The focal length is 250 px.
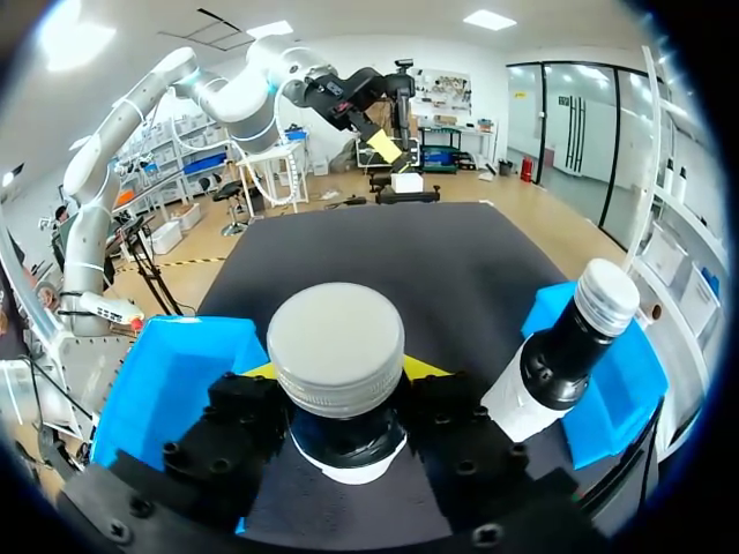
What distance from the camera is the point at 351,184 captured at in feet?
10.196

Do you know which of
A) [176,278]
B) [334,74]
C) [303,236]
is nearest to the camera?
[334,74]

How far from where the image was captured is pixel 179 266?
1837 mm

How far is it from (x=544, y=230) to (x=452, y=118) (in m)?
2.699

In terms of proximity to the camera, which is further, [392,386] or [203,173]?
[203,173]

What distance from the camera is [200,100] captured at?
1.240ft

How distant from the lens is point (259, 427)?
6.3 centimetres

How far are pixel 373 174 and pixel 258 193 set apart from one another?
1438 mm

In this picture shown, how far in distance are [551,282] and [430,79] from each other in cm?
431.2

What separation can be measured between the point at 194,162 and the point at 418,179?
11.645ft

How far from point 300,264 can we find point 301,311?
1.195 ft

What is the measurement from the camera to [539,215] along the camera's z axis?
2207 millimetres

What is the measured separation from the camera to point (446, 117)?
342.9 cm

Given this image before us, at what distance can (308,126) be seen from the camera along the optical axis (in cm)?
345.3

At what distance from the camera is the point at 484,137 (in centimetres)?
354.6

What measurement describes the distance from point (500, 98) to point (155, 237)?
5.747m

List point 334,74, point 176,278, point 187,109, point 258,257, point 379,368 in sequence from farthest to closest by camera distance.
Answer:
point 187,109
point 176,278
point 258,257
point 334,74
point 379,368

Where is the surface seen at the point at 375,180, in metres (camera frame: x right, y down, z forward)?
(0.226, -1.052, 2.721)

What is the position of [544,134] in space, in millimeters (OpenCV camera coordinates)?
(3023, -2195, 2584)

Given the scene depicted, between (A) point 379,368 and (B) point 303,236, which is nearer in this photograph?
(A) point 379,368

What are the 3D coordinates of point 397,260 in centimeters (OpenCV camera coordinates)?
(7.3, -1.8, 43.2)

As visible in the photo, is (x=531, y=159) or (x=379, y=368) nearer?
(x=379, y=368)

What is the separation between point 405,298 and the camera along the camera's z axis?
0.354 m
